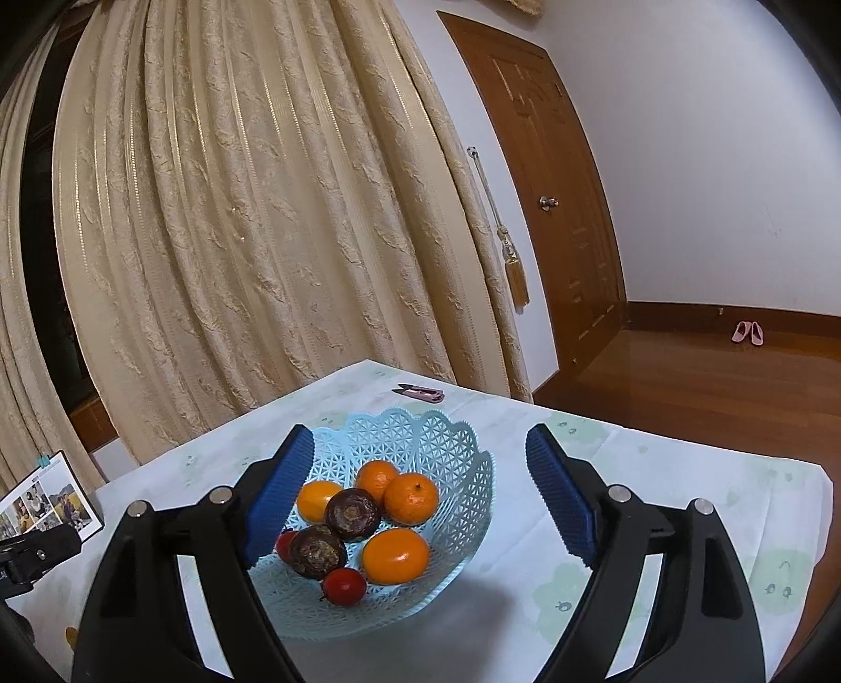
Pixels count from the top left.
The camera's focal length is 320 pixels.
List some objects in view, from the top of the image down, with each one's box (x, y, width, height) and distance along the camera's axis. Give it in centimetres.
1. brown wooden door: [439, 12, 186, 364]; 140.2 cm
2. curtain tassel: [467, 147, 63, 166]; 121.7 cm
3. thread snips: [392, 384, 52, 19]; 40.9 cm
4. light blue plastic basket: [249, 408, 246, 232]; 25.5 cm
5. orange fruit: [355, 460, 44, 45]; 23.4 cm
6. orange fruit: [383, 473, 56, 53]; 20.2 cm
7. orange fruit: [296, 480, 46, 44]; 22.5 cm
8. orange fruit: [361, 528, 68, 57]; 15.7 cm
9. red tomato: [275, 530, 22, 34]; 19.0 cm
10. red tomato: [322, 567, 45, 39]; 14.9 cm

